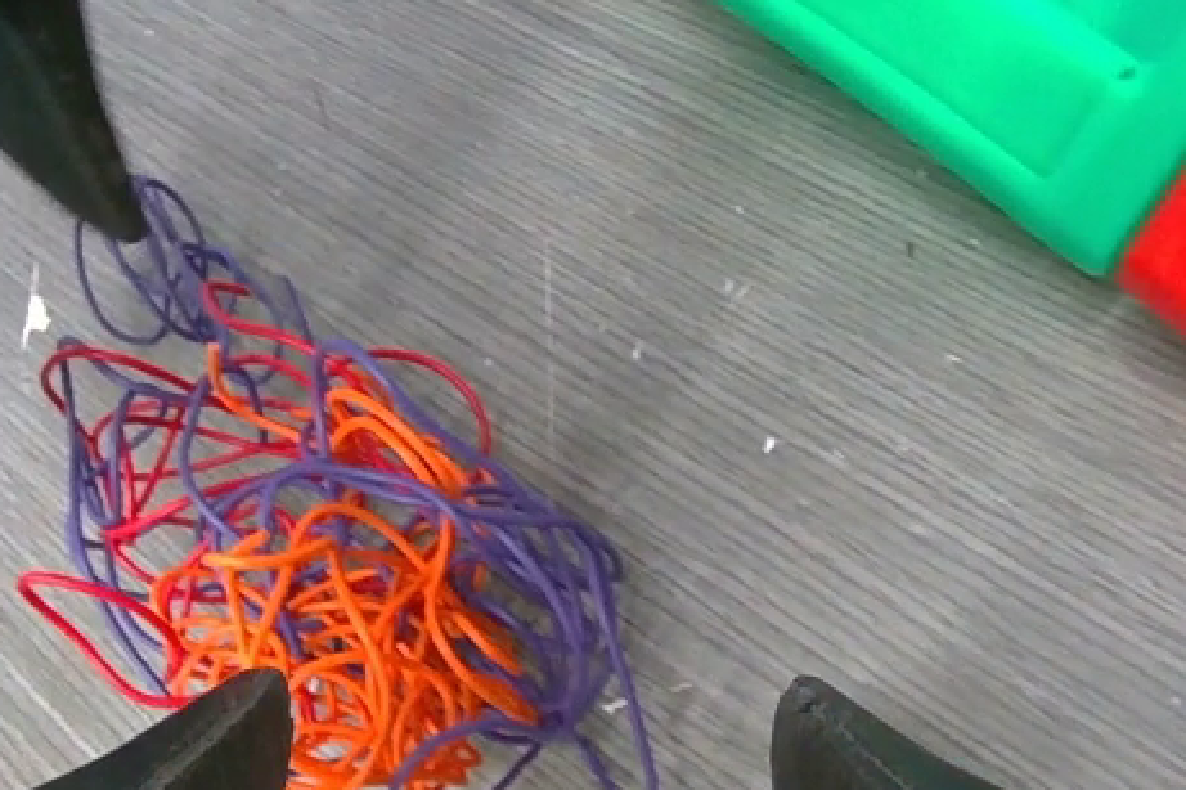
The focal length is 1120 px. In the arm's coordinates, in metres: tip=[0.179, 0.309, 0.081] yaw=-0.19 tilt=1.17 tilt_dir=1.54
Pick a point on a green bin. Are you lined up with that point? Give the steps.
Green bin: at (1053, 50)
Where the gripper would land if lowered straight down: (655, 749)
Error right in the image ≈ 0.078 m
Error up in the image ≈ 0.097 m
Image right, in the arm's axes = (cos(yaw), sin(yaw)) = (cos(-0.19), sin(-0.19)) = (0.982, -0.189)
Image up, in the arm's axes = (-sin(yaw), cos(yaw)) = (0.189, 0.982)
Move = error right · image right + error up · image up = 0.078 · (0.982, -0.189) + 0.097 · (0.189, 0.982) = (0.095, 0.081) m
New position = tip + move = (0.179, 0.309) + (0.095, 0.081) = (0.274, 0.390) m
Length of the move = √(0.095² + 0.081²) = 0.125 m
Lined up (within 0.02 m)? 0.125 ≥ 0.02, so no
